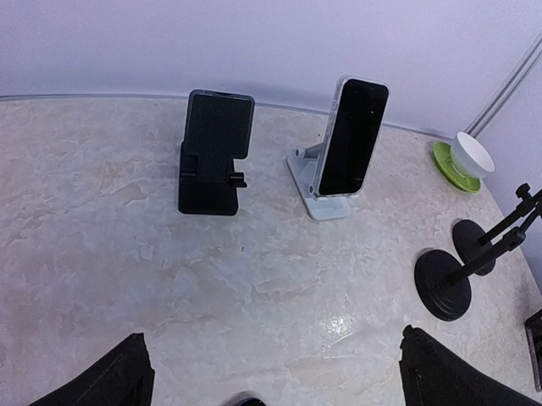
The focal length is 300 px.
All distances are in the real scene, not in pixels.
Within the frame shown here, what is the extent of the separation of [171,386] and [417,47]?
650 mm

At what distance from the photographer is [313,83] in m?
0.523

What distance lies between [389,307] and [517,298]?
0.350m

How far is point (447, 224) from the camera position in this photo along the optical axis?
0.474 metres

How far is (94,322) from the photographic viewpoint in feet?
0.753

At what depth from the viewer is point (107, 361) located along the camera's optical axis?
7.0 cm

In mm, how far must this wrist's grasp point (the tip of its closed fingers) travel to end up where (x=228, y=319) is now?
197

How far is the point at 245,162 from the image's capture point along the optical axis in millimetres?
408

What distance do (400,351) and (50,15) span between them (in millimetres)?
660

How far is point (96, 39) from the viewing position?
35.3 cm

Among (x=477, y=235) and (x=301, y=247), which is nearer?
(x=301, y=247)

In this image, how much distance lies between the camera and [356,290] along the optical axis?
33.9cm

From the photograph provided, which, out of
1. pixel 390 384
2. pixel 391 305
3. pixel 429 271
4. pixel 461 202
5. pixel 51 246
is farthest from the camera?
pixel 461 202

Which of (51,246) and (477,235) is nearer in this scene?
(51,246)

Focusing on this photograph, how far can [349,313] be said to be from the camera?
0.318 m

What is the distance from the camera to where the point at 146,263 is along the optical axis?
0.927 feet

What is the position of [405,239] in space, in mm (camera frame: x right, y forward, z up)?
(199, 415, -54)

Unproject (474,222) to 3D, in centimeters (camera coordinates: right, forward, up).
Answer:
(39.1, 48.6, -3.7)

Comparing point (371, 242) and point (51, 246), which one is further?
point (371, 242)

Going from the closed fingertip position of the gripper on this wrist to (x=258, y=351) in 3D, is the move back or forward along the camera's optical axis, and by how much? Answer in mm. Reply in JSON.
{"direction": "forward", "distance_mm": 170}

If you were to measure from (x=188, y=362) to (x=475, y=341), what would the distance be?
39.8 centimetres

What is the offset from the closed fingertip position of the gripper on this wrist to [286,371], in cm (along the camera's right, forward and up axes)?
(1.3, 16.5, -11.3)

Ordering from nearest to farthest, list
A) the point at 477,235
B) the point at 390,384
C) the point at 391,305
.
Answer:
the point at 390,384
the point at 391,305
the point at 477,235

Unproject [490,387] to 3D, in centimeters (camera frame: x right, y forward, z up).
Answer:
(5.5, 5.0, -4.6)

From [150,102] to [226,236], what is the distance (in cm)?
25.6

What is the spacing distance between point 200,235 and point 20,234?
21.0 centimetres

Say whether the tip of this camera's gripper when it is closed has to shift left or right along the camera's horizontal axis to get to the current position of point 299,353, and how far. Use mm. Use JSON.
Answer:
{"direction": "right", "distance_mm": 26}
